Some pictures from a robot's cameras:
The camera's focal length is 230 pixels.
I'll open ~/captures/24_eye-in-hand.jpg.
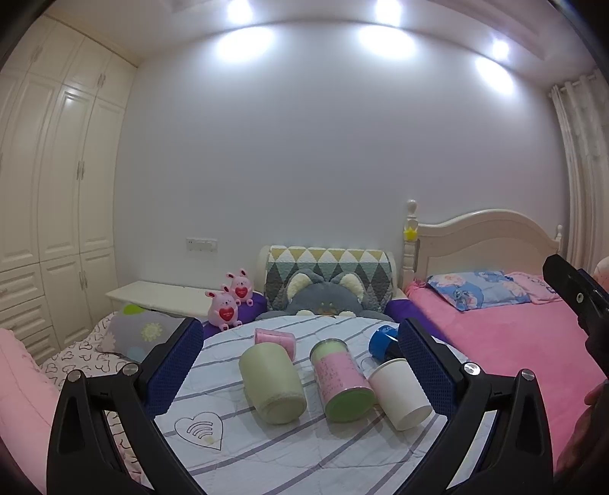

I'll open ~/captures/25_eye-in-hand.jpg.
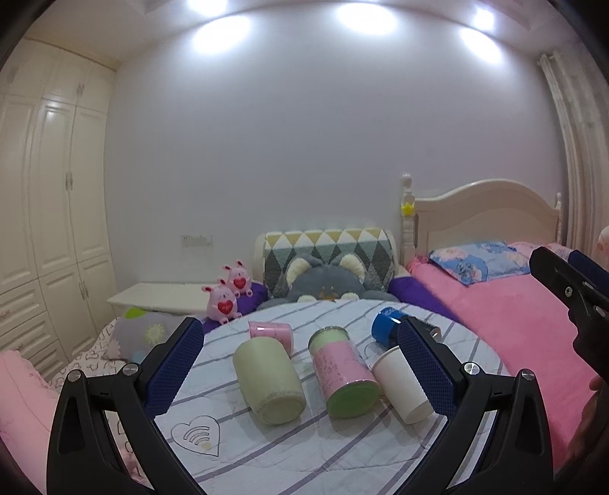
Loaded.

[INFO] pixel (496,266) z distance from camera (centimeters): 91.4
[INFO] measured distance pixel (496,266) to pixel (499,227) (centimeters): 49.5
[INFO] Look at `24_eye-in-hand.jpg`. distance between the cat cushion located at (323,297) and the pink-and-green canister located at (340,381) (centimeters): 78.4
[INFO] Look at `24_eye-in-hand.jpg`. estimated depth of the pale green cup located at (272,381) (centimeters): 25.5
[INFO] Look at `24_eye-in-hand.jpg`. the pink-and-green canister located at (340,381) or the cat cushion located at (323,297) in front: pink-and-green canister
